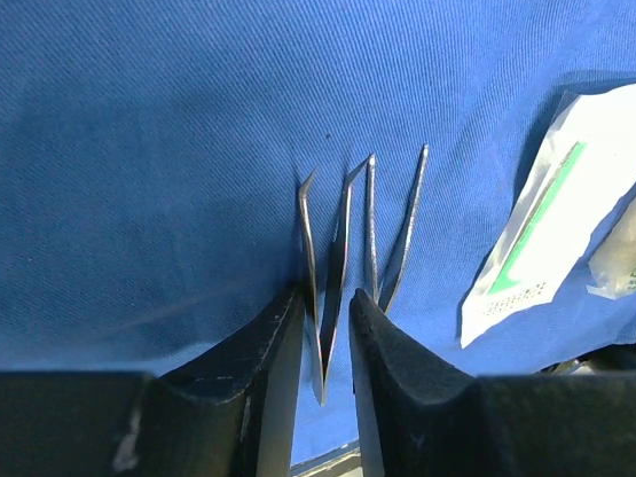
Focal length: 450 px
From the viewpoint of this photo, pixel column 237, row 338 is 0.095 meters away.
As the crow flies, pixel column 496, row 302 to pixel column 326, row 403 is 0.090 meters.
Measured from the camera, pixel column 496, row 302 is 0.201 meters away.
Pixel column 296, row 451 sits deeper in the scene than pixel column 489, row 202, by 0.095 meters.
